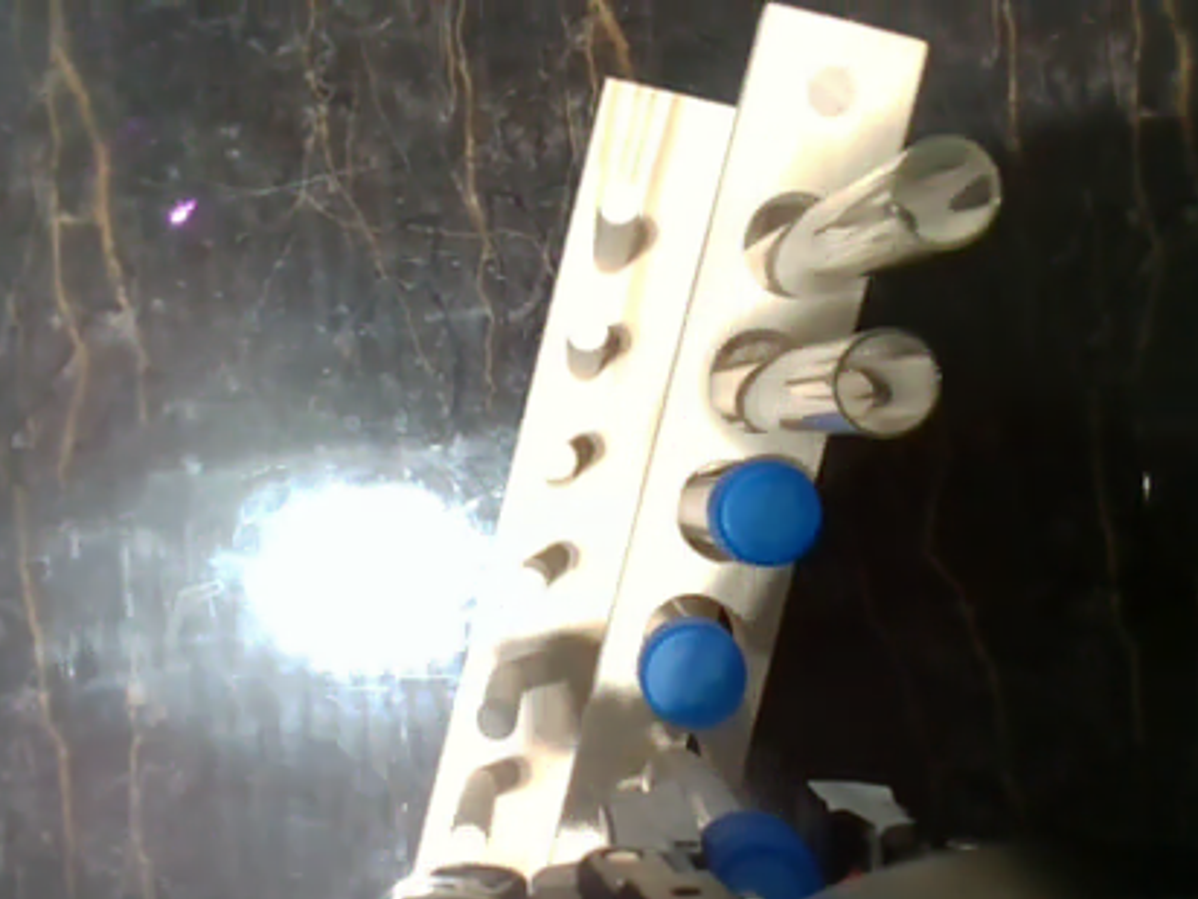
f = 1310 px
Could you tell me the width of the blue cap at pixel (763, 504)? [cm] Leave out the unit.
2
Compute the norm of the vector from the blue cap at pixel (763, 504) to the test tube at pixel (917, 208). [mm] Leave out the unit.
70
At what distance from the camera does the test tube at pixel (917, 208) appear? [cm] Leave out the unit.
20
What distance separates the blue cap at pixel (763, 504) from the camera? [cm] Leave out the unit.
25
